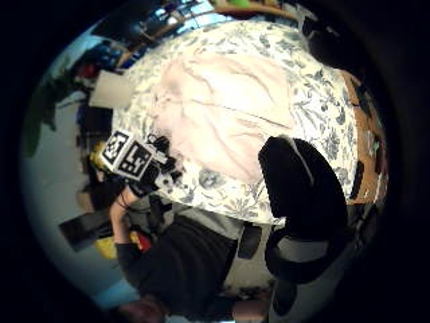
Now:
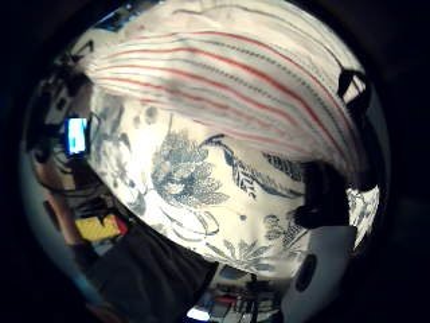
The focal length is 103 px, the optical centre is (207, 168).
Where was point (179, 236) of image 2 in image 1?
[211, 205]
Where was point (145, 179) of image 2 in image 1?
[195, 183]
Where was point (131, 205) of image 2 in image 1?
[182, 199]
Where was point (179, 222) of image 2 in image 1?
[212, 197]
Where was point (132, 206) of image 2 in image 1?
[183, 199]
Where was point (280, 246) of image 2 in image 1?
[252, 198]
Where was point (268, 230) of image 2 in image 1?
[244, 191]
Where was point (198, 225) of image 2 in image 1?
[219, 195]
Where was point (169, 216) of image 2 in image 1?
[207, 196]
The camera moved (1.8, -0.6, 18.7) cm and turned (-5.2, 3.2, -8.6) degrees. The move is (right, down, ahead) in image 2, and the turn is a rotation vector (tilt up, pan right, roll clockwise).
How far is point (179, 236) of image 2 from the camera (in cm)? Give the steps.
In image 1: (211, 205)
Lens distortion: too large to triangulate
Depth by eye ≈ 11.4 cm
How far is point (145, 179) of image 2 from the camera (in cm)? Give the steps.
In image 1: (195, 183)
Lens distortion: too large to triangulate
Depth by eye ≈ 11.4 cm
